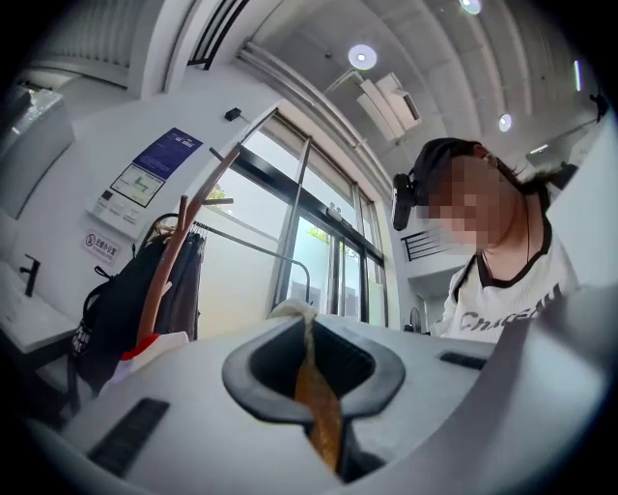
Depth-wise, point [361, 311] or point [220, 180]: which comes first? The closer one is point [220, 180].
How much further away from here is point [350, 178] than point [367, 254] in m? 0.82 meters, approximately.
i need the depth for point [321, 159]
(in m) Estimated at 3.01 meters.
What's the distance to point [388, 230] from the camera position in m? Approximately 3.33 meters.
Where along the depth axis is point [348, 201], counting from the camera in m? I'd say 3.17 meters.
